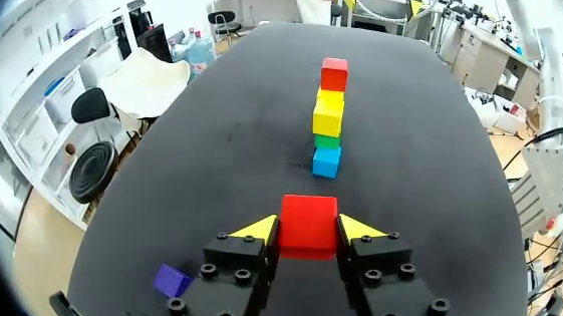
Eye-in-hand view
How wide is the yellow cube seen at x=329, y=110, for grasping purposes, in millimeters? 31 mm.
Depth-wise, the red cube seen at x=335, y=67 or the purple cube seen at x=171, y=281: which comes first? The purple cube.
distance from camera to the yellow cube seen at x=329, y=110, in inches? 8.9 in.
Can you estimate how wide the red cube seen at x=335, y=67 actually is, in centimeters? 2.9 cm.
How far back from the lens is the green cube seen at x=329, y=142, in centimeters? 25.7 cm.
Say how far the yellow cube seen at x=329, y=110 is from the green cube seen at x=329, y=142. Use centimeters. 4.7 cm.
